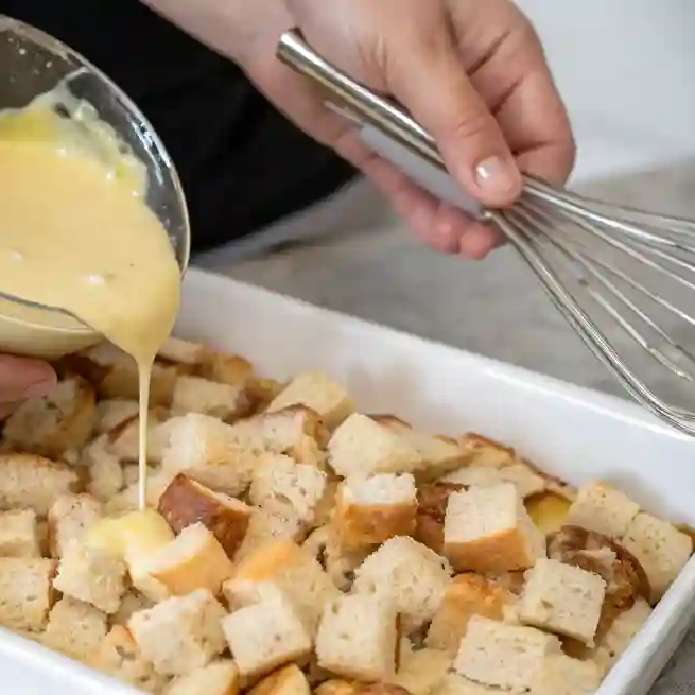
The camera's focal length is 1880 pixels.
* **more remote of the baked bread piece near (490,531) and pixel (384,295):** pixel (384,295)
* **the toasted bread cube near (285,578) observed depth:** 25.4 inches
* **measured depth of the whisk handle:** 27.6 inches
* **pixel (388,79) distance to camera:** 28.6 inches
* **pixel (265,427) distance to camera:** 28.7 inches
